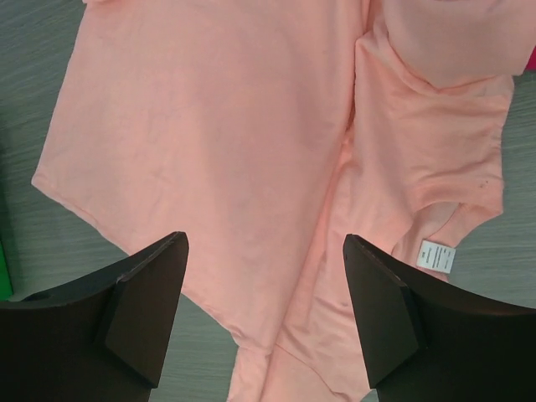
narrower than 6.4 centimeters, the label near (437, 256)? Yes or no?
yes
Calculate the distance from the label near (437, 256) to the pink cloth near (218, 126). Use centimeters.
27.3 centimeters
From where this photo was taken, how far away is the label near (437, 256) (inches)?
12.6 inches
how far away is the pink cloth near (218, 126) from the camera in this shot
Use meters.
0.382 meters
